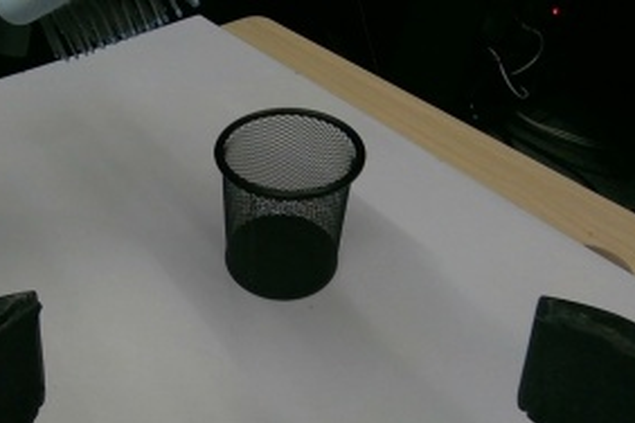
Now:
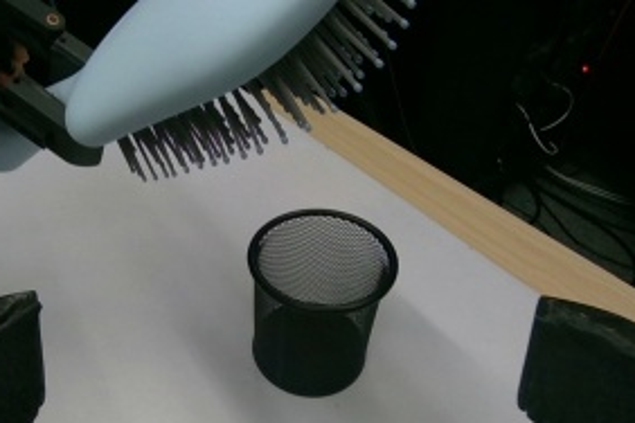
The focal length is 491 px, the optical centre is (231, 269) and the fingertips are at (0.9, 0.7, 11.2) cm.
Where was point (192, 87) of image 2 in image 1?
out of view
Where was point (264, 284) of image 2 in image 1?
[232, 175]
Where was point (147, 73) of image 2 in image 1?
out of view
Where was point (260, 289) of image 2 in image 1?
[228, 185]
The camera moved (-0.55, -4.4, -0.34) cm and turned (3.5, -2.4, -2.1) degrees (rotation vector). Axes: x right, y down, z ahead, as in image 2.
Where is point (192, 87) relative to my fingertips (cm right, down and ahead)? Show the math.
In image 1: out of view, so can't triangulate
Depth by eye ≈ 13.7 cm
Right of the camera = (x - centre x) * depth / focal length = (192 - 231) * 13.7 / 491 = -1.1 cm
Down from the camera = (y - centre y) * depth / focal length = (87 - 269) * 13.7 / 491 = -5.1 cm
From the fingertips = (right, down, depth) - fingertips = (-1.1, -5.1, 13.7) - (0.9, 0.7, 11.2) = (-2.0, -5.8, 2.5) cm
Between the fingers? no
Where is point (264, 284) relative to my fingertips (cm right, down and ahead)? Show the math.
In image 1: (232, 175)
Lens distortion: small
Without the rotation = (232, 175) rotated by (-3.5, 2.4, 2.1) degrees = (255, 206)
Disparity in y = 206 - 284 = -78 px
Pixels from centre = 206 - 269 = -63 px
Depth = (focal length * move down - pixels from centre * move ahead) / disparity = (491 * (-4.4) - (-63) * (-0.34)) / (-78) = (-2160.4 - 21.42) / (-78) = -2181.82 / (-78) = 28.0 cm
Right of the camera = (x - centre x) * depth / focal length = (264 - 231) * 28.0 / 491 = 1.9 cm
Down from the camera = (y - centre y) * depth / focal length = (284 - 269) * 28.0 / 491 = 0.9 cm
From the fingertips = (right, down, depth) - fingertips = (1.9, 0.9, 28.0) - (0.9, 0.7, 11.2) = (1.0, 0.2, 16.8) cm
Between the fingers? no
